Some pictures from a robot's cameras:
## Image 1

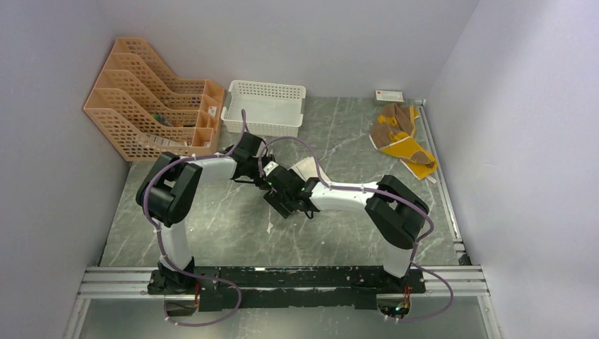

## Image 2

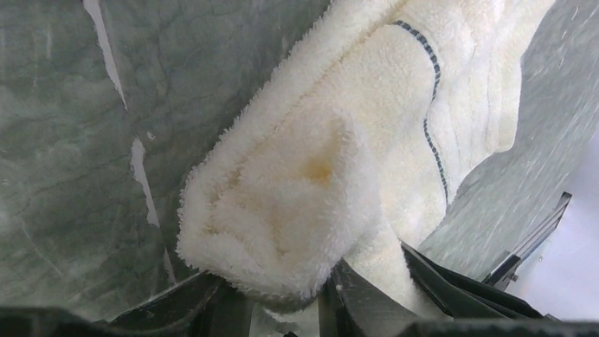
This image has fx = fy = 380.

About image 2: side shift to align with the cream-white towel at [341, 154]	right 1.9 cm
